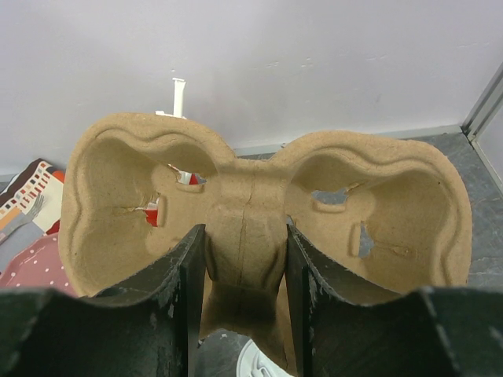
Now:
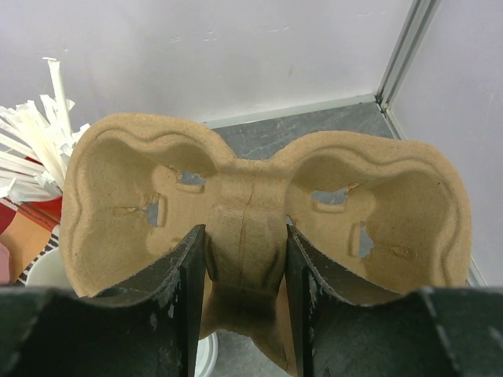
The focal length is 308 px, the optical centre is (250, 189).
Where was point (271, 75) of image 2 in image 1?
[358, 101]
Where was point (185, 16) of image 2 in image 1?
[288, 44]
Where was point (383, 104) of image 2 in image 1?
[470, 135]
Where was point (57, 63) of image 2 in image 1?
[183, 83]
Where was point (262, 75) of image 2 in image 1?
[349, 101]
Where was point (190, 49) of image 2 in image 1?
[286, 74]
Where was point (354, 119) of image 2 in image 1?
[440, 150]
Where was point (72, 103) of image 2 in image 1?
hidden
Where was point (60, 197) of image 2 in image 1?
hidden
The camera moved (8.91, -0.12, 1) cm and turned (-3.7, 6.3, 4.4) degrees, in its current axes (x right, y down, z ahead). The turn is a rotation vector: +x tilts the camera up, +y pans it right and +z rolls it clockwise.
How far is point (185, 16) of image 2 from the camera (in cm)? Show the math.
Same point in image 1: (288, 44)
Lens distortion: small
Without the rotation = (288, 44) rotated by (3.7, -6.3, -4.4) degrees = (242, 19)
Parallax in x = 242 - 185 = 57 px
Pixels from centre = 242 - 250 = -8 px
Depth = (focal length * move right - pixels from centre * move ahead) / parallax = (308 * 8.91 - (-8) * 1) / 57 = (2744.28 - (-8)) / 57 = 2752.28 / 57 = 48.3 cm
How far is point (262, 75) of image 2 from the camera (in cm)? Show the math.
Same point in image 1: (349, 101)
Lens distortion: small
Without the rotation = (349, 101) rotated by (3.7, -6.3, -4.4) degrees = (307, 76)
Parallax in x = 307 - 262 = 45 px
Pixels from centre = 307 - 250 = 57 px
Depth = (focal length * move right - pixels from centre * move ahead) / parallax = (308 * 8.91 - 57 * 1) / 45 = (2744.28 - 57) / 45 = 2687.28 / 45 = 59.7 cm
